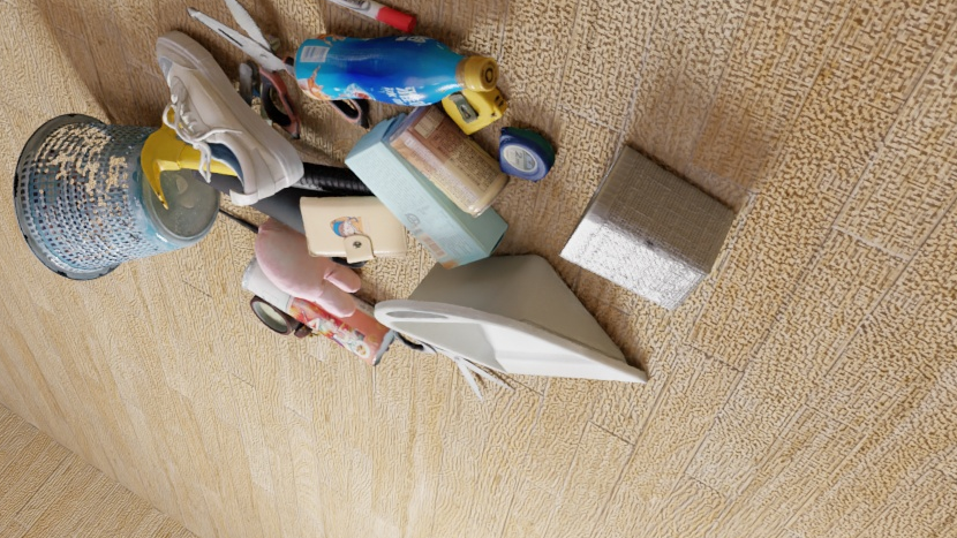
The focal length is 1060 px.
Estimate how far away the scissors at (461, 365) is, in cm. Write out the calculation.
Opposite edges: (396, 332), (514, 390)
Physical span across the view ~ 17.0 cm
Span in the image = sqrt((514 - 396)**2 + (390 - 332)**2) = 131 px
Distance from the camera = focal length * physical span / span in the image = 1060 * 17.0 / 131 = 137.6 cm
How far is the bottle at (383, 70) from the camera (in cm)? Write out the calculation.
Opposite edges: (293, 70), (497, 70)
Physical span across the view ~ 19.0 cm
Span in the image = 497 - 293 = 204 px
Distance from the camera = focal length * physical span / span in the image = 1060 * 19.0 / 204 = 98.7 cm
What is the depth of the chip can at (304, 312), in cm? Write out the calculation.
Opposite edges: (241, 283), (382, 357)
Physical span across the view ~ 21.4 cm
Span in the image = sqrt((382 - 241)**2 + (357 - 283)**2) = 159 px
Distance from the camera = focal length * physical span / span in the image = 1060 * 21.4 / 159 = 142.7 cm
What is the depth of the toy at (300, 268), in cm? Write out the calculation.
Opposite edges: (256, 236), (356, 309)
Physical span across the view ~ 15.6 cm
Span in the image = sqrt((356 - 256)**2 + (309 - 236)**2) = 124 px
Distance from the camera = focal length * physical span / span in the image = 1060 * 15.6 / 124 = 133.4 cm
